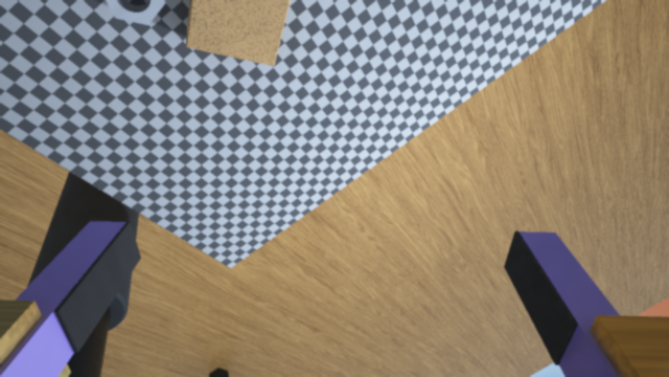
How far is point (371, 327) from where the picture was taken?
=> 2.40 m
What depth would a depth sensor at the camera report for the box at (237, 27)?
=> 0.27 m
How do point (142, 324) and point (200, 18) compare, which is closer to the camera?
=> point (200, 18)
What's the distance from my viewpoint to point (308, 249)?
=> 1.80 m
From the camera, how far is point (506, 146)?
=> 1.77 m
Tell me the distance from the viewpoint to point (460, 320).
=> 2.70 m
